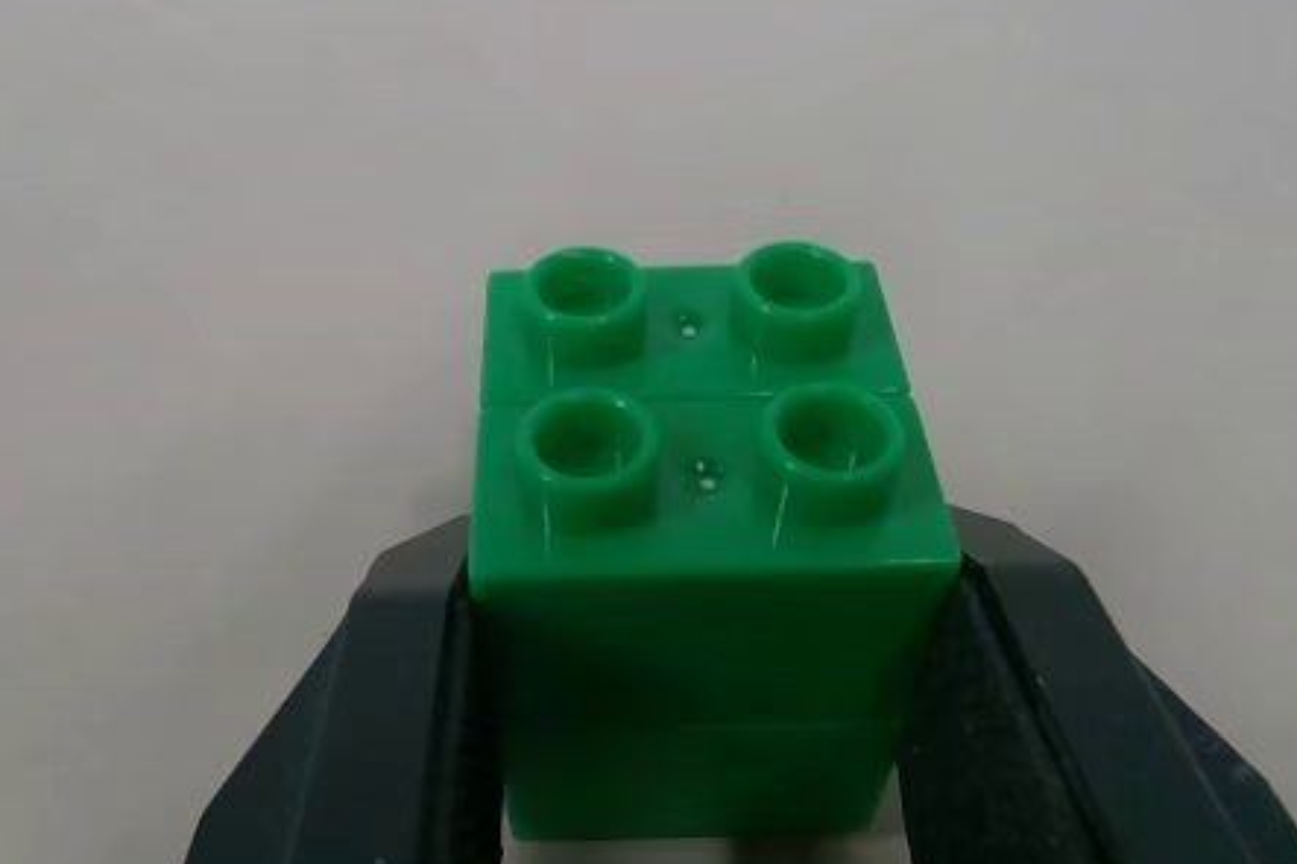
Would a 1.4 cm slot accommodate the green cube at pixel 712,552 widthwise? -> No.
